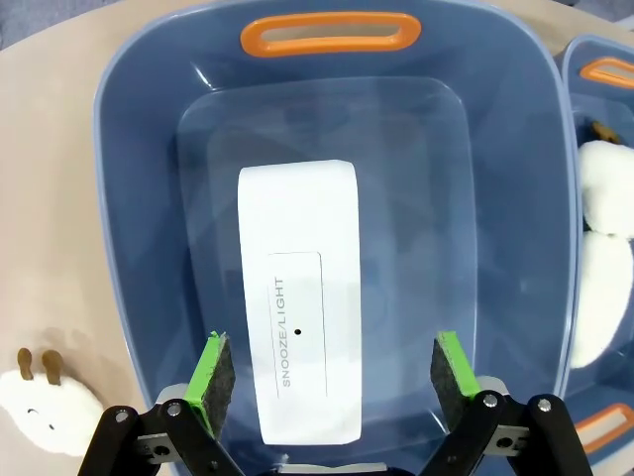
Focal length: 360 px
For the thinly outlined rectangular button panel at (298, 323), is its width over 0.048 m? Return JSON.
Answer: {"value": false}
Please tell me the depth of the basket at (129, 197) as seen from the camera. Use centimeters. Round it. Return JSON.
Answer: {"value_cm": 14}
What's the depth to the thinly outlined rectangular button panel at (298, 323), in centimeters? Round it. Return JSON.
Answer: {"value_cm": 14}
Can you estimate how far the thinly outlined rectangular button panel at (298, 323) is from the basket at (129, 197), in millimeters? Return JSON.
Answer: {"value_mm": 89}
